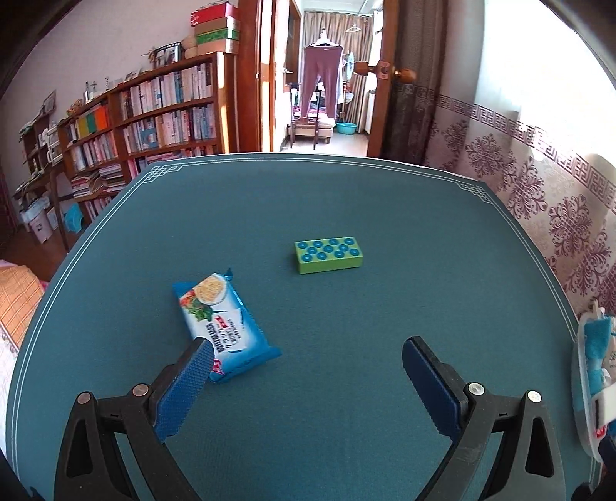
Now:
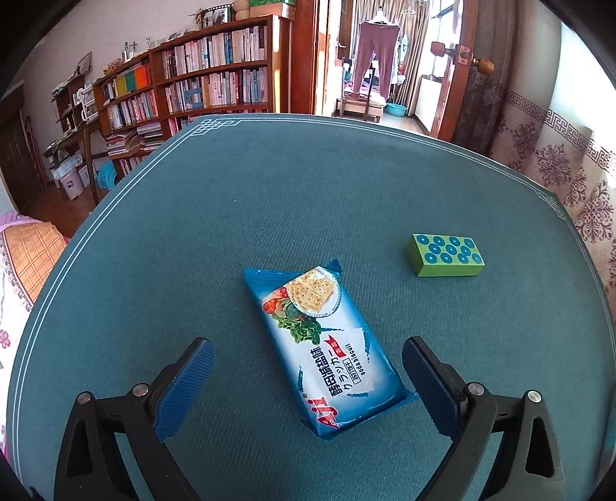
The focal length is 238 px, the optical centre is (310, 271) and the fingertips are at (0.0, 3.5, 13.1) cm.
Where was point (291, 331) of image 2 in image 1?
[195, 315]
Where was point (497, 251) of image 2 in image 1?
[390, 243]
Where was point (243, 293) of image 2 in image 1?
[174, 298]
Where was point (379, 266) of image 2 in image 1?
[269, 269]
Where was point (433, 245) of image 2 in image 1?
[312, 248]
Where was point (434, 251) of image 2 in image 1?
[311, 252]
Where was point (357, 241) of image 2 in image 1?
[256, 253]
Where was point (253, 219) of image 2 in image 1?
[185, 247]
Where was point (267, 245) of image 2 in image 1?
[192, 264]
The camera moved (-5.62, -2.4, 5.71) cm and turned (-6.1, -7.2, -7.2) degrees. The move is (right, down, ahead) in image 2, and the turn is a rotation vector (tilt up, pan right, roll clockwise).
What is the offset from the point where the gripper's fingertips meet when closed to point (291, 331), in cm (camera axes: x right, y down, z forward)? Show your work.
Same point in image 1: (195, 315)
Lens distortion: too large to triangulate
Estimated depth ≈ 11.0 cm
Right of the camera = (x − centre x) × depth ÷ focal length = (291 − 310) × 11.0 ÷ 238 = -0.9 cm
Down from the camera = (y − centre y) × depth ÷ focal length = (331 − 271) × 11.0 ÷ 238 = 2.8 cm
Offset = (right, down, depth) − fingertips = (-0.9, 2.8, 11.0) − (0.0, 3.5, 13.1) = (-0.9, -0.7, -2.1) cm
Would closing now pinch that exact spot? maybe
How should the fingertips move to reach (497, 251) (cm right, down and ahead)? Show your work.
Same point in image 1: (390, 243)
Lens distortion: too large to triangulate
Estimated depth ≈ 17.7 cm
Right of the camera ≈ 18.1 cm
Down from the camera ≈ -2.0 cm
Offset = (right, down, depth) − fingertips = (18.1, -2.0, 17.7) − (0.0, 3.5, 13.1) = (18.1, -5.5, 4.6) cm
Would closing now pinch that exact spot? no
